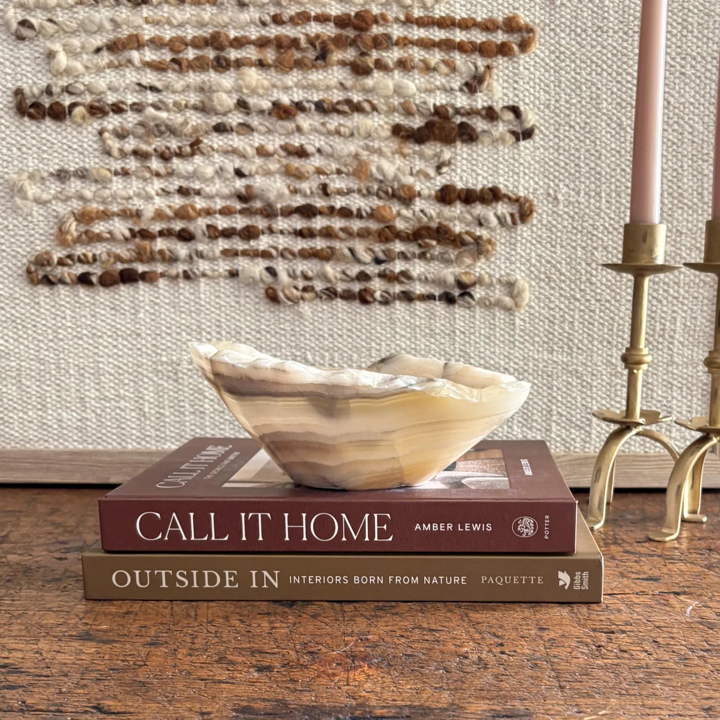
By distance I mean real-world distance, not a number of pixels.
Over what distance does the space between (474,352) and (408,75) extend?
10.0 inches

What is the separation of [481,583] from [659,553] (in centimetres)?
16

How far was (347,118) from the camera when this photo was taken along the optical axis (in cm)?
65

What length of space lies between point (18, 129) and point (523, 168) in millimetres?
457

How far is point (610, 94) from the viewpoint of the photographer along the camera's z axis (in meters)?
0.63

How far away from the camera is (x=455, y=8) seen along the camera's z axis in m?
0.63

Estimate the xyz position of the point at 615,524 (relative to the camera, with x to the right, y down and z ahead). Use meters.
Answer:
(0.20, 0.13, 0.56)

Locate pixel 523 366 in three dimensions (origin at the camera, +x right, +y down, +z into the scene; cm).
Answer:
(15, 1, 66)

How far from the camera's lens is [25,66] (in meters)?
0.65

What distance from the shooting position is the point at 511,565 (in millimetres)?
415

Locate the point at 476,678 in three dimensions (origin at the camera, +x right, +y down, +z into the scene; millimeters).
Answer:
(55, 151, 341)

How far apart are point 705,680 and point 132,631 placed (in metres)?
0.29

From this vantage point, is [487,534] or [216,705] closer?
[216,705]

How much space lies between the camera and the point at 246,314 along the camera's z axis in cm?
67

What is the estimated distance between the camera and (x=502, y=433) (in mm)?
677

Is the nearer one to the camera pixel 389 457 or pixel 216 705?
pixel 216 705

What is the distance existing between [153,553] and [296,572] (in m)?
0.09

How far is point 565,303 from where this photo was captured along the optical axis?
66 centimetres

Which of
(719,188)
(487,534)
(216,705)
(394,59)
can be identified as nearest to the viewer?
(216,705)

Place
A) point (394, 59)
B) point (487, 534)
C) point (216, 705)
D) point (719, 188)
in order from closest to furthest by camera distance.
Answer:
1. point (216, 705)
2. point (487, 534)
3. point (719, 188)
4. point (394, 59)

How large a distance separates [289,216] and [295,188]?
0.03 meters

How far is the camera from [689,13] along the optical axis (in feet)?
2.03
